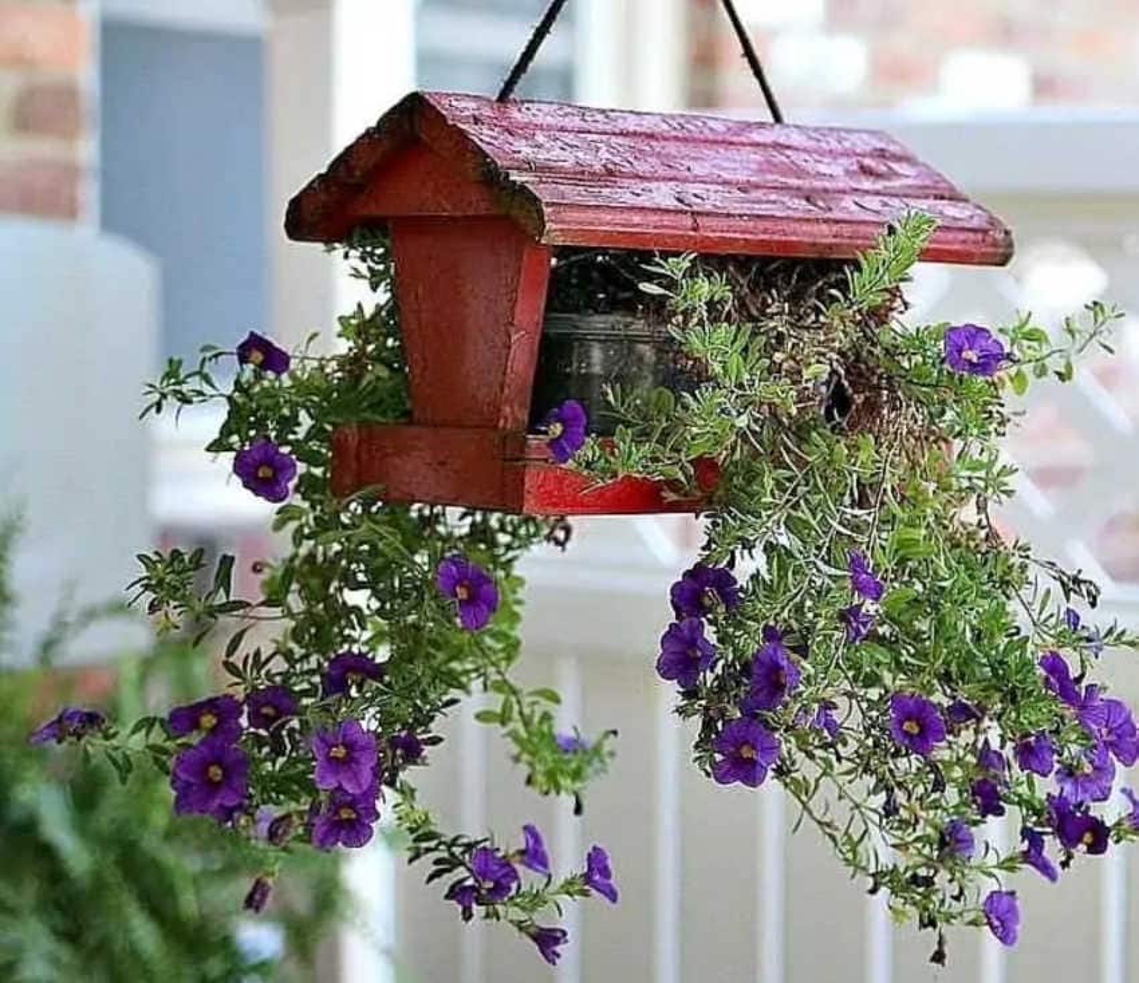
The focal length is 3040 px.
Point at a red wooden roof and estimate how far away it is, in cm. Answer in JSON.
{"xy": [639, 178], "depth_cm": 120.9}
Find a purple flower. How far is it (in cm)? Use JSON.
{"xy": [211, 778], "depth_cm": 123.9}
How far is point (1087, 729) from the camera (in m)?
1.193
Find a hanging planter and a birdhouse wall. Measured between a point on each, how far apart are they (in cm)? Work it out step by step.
Hanging planter: pixel (554, 221), depth ≈ 115.9 cm
Birdhouse wall: pixel (469, 319), depth ≈ 123.8 cm
Gap across the image ≈ 4.8 cm
Depth gap = 123.8 - 115.9 = 7.9 cm
Distance = √(gap across the image² + depth gap²) = √(4.8² + 7.9²) = 9.2 cm
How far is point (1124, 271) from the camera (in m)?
1.606
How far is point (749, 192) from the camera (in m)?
1.236
